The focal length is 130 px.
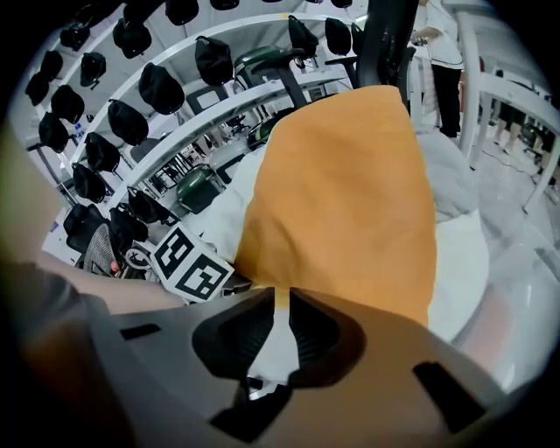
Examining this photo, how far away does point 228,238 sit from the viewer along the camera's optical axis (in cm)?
48.7

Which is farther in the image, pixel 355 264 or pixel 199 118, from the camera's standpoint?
pixel 199 118

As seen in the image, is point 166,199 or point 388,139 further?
point 166,199

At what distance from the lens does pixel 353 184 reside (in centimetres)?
17.6

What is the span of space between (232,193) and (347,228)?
21.92 inches

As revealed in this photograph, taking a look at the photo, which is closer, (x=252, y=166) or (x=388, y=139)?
(x=388, y=139)

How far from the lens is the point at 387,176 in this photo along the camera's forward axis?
5.65 inches

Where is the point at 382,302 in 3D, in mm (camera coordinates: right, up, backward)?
(122, -97, -126)

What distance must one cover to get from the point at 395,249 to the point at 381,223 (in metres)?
0.037

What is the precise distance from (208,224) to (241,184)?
0.246 m

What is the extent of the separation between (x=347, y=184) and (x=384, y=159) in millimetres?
64

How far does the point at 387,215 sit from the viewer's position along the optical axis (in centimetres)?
14.2

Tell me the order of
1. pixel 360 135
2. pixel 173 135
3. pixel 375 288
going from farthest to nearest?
pixel 173 135, pixel 360 135, pixel 375 288

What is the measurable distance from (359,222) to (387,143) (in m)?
0.128

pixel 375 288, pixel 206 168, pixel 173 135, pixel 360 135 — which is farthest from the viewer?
pixel 206 168

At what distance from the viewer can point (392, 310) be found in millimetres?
114

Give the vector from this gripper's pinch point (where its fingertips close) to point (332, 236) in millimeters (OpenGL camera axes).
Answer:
(75, 35, -73)

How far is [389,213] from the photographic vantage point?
0.461 feet

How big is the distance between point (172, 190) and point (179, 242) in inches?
41.52

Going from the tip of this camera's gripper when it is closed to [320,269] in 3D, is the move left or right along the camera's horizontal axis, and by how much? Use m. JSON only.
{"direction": "right", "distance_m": 0.058}

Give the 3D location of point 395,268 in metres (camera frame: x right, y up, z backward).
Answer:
(0.133, -0.054, -0.126)

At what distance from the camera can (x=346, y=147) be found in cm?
18.2

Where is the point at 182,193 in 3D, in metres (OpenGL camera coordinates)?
(-0.670, 0.197, -0.737)

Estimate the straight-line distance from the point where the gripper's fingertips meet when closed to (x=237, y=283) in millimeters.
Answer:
142

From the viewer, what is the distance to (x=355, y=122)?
177 millimetres

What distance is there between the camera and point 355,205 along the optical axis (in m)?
0.171

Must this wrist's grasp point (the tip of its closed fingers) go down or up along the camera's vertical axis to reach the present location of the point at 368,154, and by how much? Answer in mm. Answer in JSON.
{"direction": "up", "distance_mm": 154}
